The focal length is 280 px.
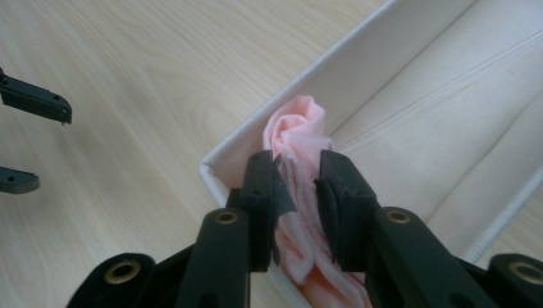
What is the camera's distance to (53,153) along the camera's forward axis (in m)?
0.266

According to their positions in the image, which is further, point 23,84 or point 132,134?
point 132,134

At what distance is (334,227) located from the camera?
0.078m

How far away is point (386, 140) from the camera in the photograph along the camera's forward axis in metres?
0.212

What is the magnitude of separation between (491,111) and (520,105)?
0.064 ft

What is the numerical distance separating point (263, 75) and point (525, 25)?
216 mm

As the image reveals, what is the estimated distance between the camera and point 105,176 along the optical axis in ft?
0.809

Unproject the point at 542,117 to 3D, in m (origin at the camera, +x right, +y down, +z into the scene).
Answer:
(0.187, -0.025, 0.191)

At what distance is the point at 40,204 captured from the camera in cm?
24.5

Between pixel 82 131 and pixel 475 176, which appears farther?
pixel 82 131

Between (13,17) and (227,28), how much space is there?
0.969ft

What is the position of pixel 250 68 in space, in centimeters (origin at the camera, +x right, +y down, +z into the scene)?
(-2.0, -8.2, 26.8)

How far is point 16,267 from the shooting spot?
22.6 cm

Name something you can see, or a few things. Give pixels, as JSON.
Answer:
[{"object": "pink cloth", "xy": [295, 193]}]

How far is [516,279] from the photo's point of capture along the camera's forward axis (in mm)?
53

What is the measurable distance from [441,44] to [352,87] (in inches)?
4.19

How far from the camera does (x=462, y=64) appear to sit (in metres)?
0.219

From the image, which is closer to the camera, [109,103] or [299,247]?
[299,247]
